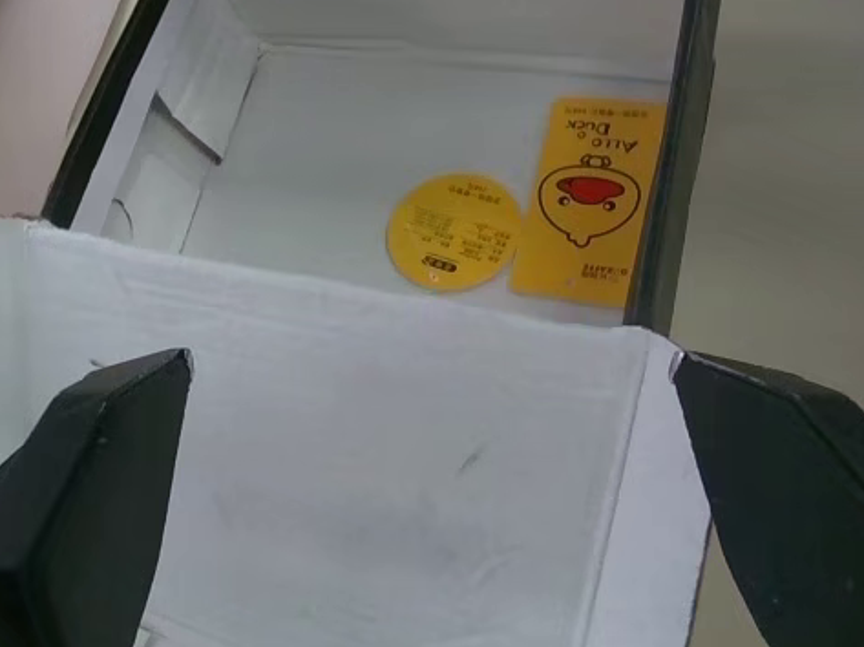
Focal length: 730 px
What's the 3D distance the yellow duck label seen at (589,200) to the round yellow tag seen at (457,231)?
4.4 centimetres.
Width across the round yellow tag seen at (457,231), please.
4.5 centimetres.
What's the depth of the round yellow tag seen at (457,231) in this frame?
24.2 centimetres.
